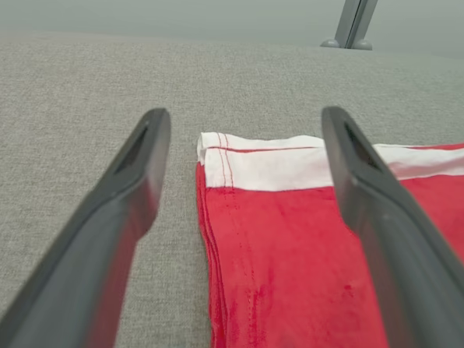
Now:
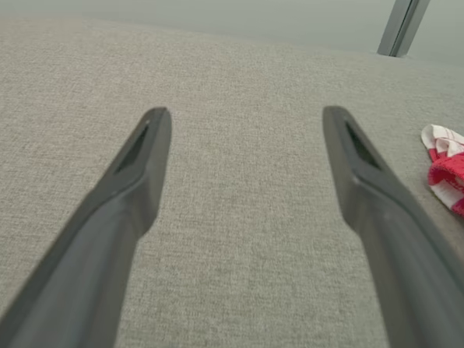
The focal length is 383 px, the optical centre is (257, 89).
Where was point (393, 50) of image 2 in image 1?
[349, 39]
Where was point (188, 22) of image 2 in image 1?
[136, 21]
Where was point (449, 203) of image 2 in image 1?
hidden
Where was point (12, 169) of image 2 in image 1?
out of view
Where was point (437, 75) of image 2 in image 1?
[392, 69]
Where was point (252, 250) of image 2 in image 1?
[197, 302]
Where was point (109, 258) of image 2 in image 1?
on the gripper
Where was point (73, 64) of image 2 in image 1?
out of view
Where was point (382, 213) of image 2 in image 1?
on the gripper
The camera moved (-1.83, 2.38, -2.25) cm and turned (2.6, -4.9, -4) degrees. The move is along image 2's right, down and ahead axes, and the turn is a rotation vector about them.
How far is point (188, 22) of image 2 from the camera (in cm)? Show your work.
Same point in image 1: (136, 21)
Lens distortion: small
Corrected for the turn = (136, 21) rotated by (-2.6, 4.9, 4) degrees = (176, 33)
Parallax in x = 176 - 188 = -12 px
Pixels from centre = 176 - 257 = -81 px
Depth = (focal length * move right - pixels from centre * move ahead) / parallax = (383 * (-1.83) - (-81) * (-2.25)) / (-12) = (-700.89 - 182.25) / (-12) = -883.14 / (-12) = 73.6 cm
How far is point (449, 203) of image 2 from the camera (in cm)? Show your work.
Same point in image 1: hidden, so can't triangulate
Estimated depth ~ 23.8 cm
